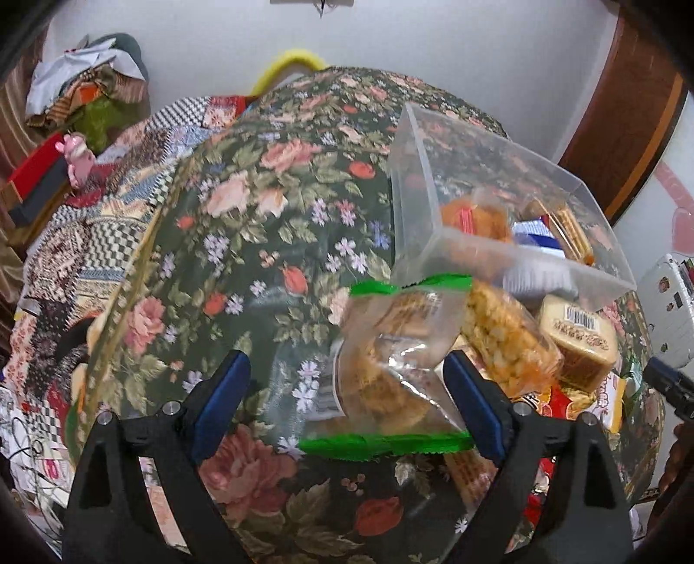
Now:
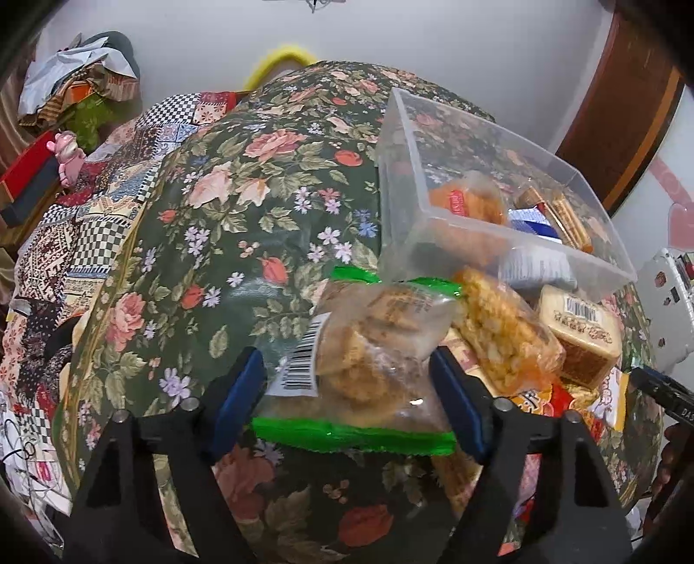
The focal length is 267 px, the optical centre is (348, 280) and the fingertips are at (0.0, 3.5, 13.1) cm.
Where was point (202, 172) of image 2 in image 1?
[218, 180]
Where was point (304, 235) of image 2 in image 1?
[322, 246]
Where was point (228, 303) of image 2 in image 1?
[251, 310]
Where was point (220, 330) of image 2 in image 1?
[244, 336]
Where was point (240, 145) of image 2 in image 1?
[255, 154]
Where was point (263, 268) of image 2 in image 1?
[283, 277]
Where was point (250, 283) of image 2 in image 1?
[272, 291]
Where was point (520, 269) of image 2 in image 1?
[524, 280]
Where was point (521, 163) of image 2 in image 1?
[527, 170]
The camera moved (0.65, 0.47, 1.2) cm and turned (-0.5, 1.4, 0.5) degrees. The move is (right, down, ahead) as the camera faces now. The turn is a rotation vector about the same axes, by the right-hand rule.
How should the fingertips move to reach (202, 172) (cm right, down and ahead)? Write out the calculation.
In image 1: (218, 180)
Lens distortion: too large to triangulate
Depth by eye ≈ 23.0 cm
Right of the camera ≈ -15.1 cm
Down from the camera ≈ -11.2 cm
Offset = (right, down, depth) - fingertips = (-15.1, -11.2, 23.0) - (0.0, 3.5, 13.1) = (-15.1, -14.7, 9.9) cm
Between the fingers? no
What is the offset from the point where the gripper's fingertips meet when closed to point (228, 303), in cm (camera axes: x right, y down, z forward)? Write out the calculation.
In image 1: (251, 310)
Lens distortion: too large to triangulate
Depth by eye ≈ 14.8 cm
Right of the camera ≈ -7.2 cm
Down from the camera ≈ 1.3 cm
Offset = (right, down, depth) - fingertips = (-7.2, 1.3, 14.8) - (0.0, 3.5, 13.1) = (-7.2, -2.2, 1.7) cm
Between the fingers? no
